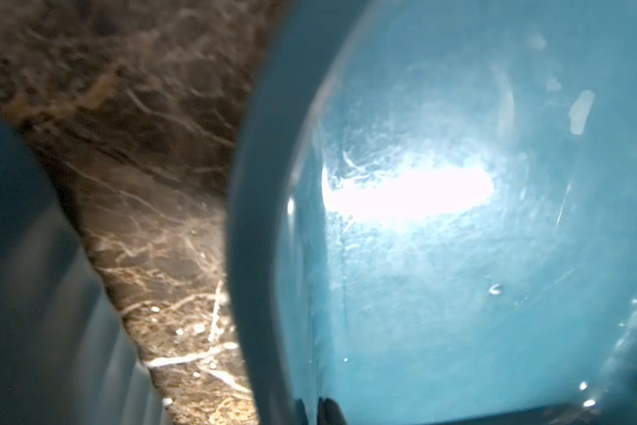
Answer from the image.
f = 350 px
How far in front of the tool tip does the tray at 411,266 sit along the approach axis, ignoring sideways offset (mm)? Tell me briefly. 38 mm in the pointing direction.
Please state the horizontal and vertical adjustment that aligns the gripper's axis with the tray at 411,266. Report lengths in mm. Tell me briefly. Shift 39 mm to the right and 20 mm up.
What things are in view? A shiny container, a ridged object and a marbled surface
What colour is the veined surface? It is brown with pale veins.
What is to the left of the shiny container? A ridged object, across a strip of marbled surface
